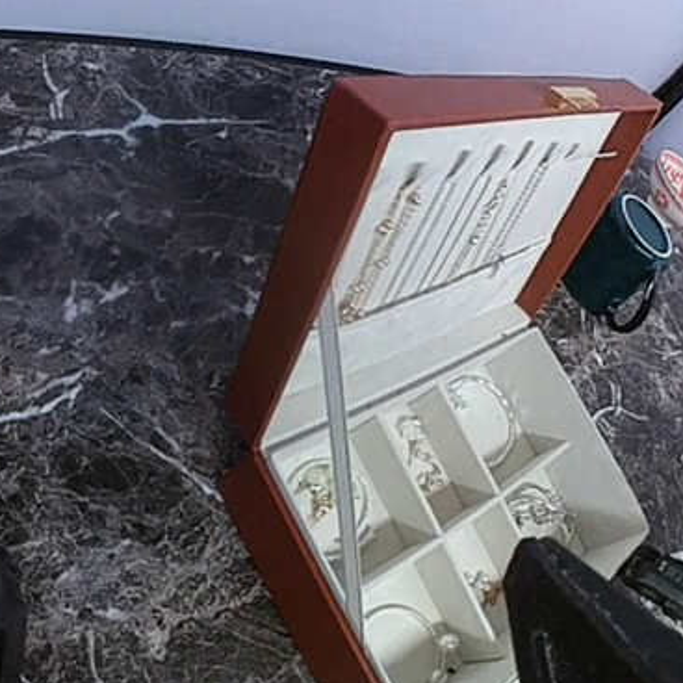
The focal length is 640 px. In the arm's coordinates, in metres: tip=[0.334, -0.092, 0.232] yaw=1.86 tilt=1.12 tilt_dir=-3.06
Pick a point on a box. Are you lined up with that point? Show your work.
Box: at (420, 433)
Going straight down, the gripper lands at: (84, 634)
Gap right in the image ≈ 0.192 m
Gap up in the image ≈ 0.127 m
Image right, in the arm's axes = (cos(yaw), sin(yaw)) = (cos(1.86), sin(1.86)) = (-0.285, 0.958)
Image up, in the arm's axes = (-sin(yaw), cos(yaw)) = (-0.958, -0.285)
Move = gap right * image right + gap up * image up = 0.192 * (-0.285, 0.958) + 0.127 * (-0.958, -0.285) = (-0.176, 0.148) m
Goal = tip + move = (0.334, -0.092) + (-0.176, 0.148) = (0.158, 0.056) m
Length of the move = sqrt((-0.176)^2 + 0.148^2) = 0.230 m
Lined up (within 0.02 m)? 0.230 >= 0.02, so no
